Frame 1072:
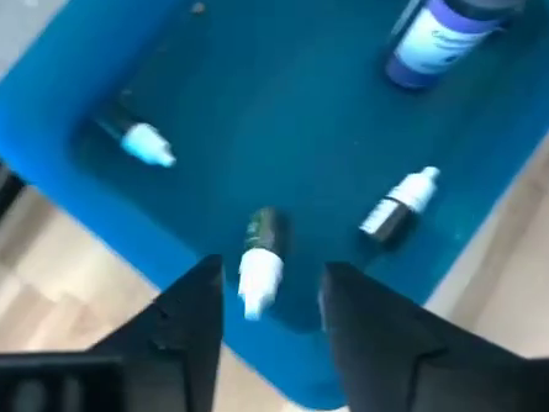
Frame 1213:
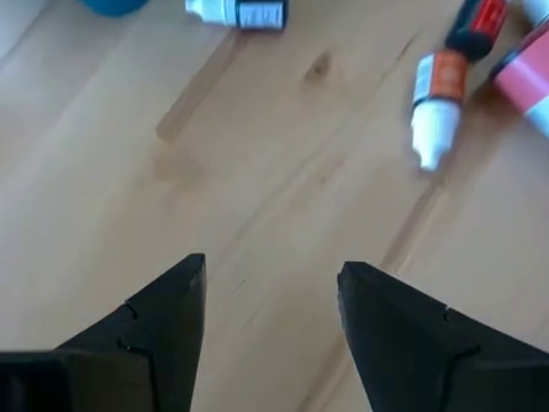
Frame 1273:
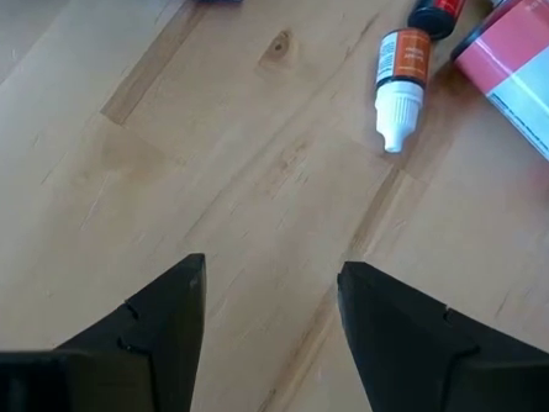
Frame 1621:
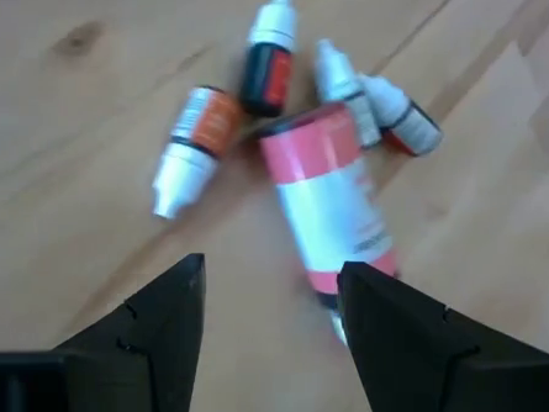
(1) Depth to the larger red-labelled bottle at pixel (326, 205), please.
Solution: Estimated at 14.4 cm.
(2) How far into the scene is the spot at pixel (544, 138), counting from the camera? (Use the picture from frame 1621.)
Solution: Somewhere near 25.8 cm.
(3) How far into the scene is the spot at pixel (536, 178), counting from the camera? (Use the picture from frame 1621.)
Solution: It's roughly 25.5 cm from the lens.
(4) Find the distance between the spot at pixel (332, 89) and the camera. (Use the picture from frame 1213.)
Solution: The depth is 18.5 cm.
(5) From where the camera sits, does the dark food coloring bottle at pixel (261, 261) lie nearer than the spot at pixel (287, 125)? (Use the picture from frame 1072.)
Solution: yes
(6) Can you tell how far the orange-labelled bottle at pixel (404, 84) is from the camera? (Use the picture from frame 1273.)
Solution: About 15.7 cm.
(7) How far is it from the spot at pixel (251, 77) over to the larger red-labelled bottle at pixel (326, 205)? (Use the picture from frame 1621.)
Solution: Around 5.4 cm.
